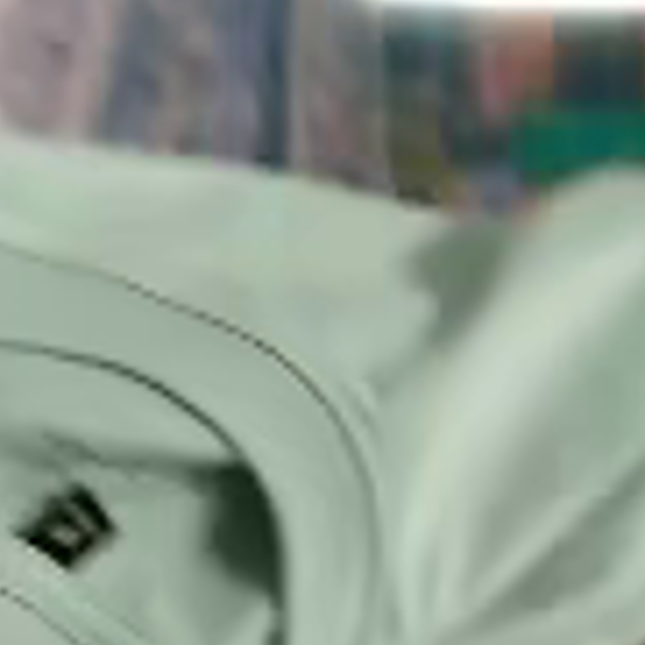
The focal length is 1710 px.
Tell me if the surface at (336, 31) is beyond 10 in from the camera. Yes.
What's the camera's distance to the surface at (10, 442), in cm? 35.4
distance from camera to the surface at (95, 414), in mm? 360
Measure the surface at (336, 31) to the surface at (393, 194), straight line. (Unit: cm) 4.4
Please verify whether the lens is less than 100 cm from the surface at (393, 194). Yes.
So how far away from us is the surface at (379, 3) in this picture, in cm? 43.0
